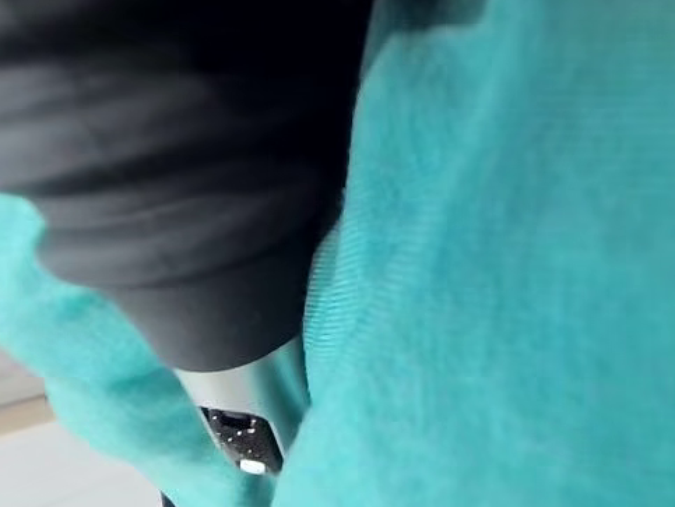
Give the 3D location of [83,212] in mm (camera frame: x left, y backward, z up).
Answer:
(32, -54, 5)

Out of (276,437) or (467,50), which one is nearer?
(467,50)

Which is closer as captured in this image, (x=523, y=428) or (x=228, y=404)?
(x=523, y=428)

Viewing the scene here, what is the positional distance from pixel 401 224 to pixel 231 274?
0.024m

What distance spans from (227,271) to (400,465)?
37 millimetres

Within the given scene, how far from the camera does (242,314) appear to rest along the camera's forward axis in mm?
63

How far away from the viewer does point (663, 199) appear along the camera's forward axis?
0.041m

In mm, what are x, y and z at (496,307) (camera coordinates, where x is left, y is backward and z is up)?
(-19, -51, -7)

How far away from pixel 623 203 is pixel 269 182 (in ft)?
0.133

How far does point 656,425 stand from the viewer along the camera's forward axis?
0.041 metres

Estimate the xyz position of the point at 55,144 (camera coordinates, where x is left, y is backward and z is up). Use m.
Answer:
(0.031, -0.049, 0.012)

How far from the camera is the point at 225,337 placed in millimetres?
64

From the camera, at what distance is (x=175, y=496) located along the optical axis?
11.5 centimetres

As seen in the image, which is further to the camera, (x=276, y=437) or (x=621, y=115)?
(x=276, y=437)

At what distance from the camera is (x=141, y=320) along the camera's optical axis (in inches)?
2.53

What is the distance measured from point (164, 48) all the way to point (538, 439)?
0.059 meters

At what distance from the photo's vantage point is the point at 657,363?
1.62 inches

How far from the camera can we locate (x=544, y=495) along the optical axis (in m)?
0.047

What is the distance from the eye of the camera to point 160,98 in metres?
0.047

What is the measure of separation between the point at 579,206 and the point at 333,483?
0.056 m
